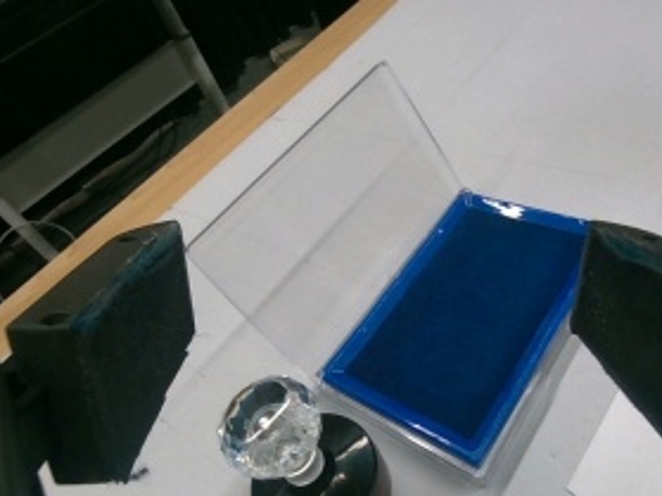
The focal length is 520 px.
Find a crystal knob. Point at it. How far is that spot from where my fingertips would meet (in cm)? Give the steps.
Where the fingertips would meet: pixel (379, 263), depth ≈ 10.8 cm
Crystal knob: pixel (269, 428), depth ≈ 16.4 cm
Ahead = object depth − fingertip depth = 16.4 − 10.8 = 5.6 cm
Right of the fingertips ≈ -3.2 cm
Down from the fingertips ≈ 5.0 cm
Straight-line distance = √(ahead² + right² + down²) = √(5.6² + (-3.2)² + 5.0²) = 8.2 cm
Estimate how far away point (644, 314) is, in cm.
8.6
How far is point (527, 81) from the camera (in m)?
0.368
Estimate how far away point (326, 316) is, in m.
0.268
